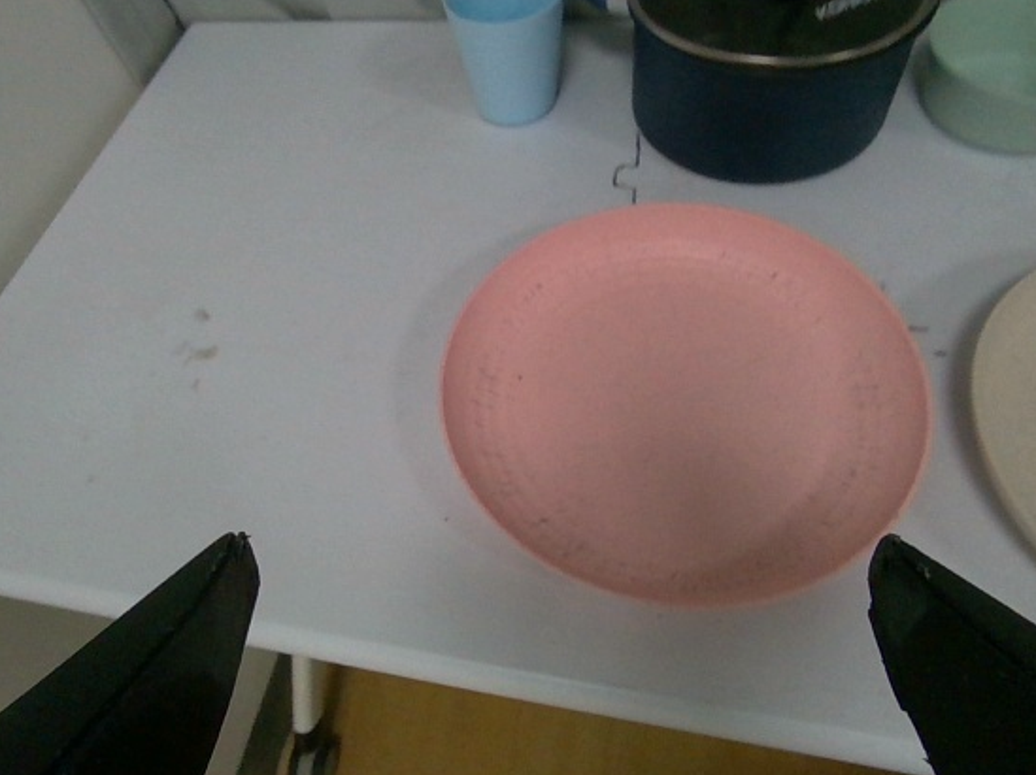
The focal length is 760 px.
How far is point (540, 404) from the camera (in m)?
0.394
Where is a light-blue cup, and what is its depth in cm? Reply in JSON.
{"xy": [504, 36], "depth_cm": 46.0}
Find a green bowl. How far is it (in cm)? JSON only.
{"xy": [1006, 42], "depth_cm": 48.2}
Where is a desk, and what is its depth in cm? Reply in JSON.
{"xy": [233, 278], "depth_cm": 48.2}
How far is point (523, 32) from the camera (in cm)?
46.0
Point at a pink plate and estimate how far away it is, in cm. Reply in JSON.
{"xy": [685, 400], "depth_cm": 38.5}
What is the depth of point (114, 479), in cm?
40.7
